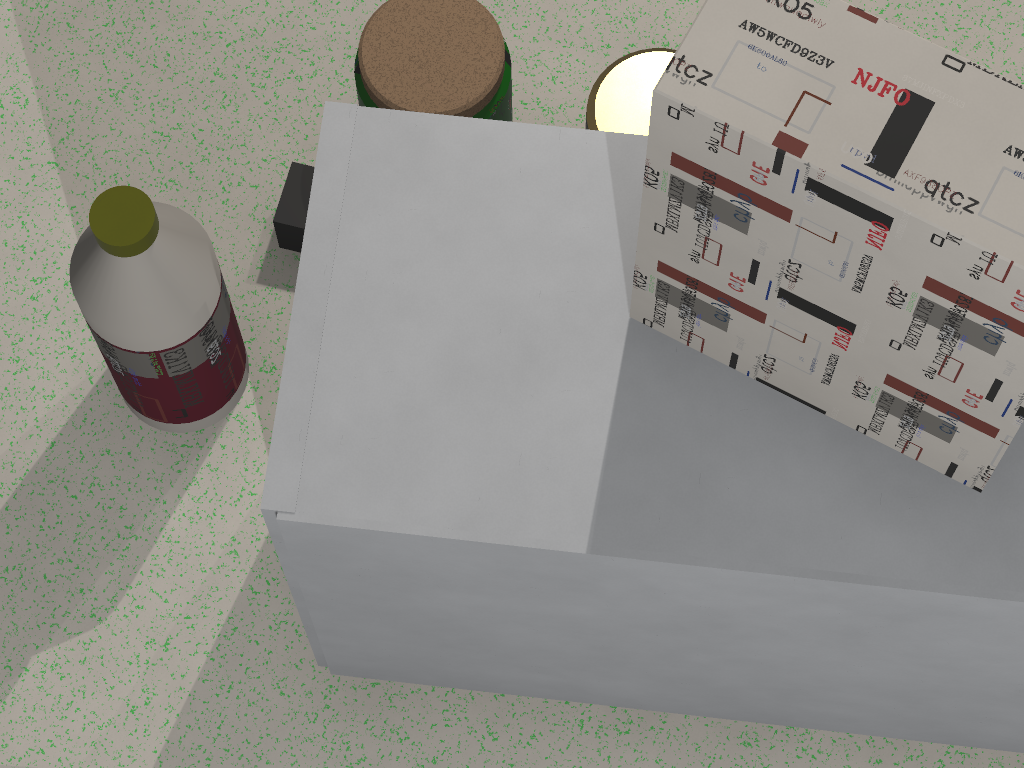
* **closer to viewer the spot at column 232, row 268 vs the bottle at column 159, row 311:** The bottle at column 159, row 311
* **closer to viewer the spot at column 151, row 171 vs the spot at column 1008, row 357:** The spot at column 1008, row 357
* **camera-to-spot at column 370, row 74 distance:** 4.0 feet
